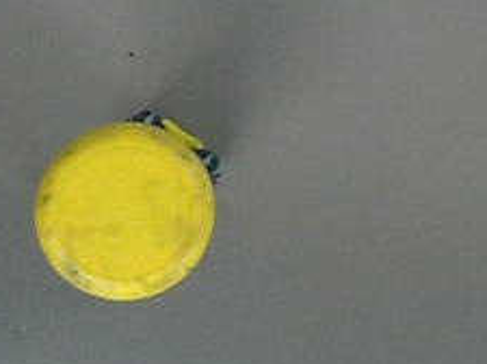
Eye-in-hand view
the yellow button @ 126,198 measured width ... 0.037 meters
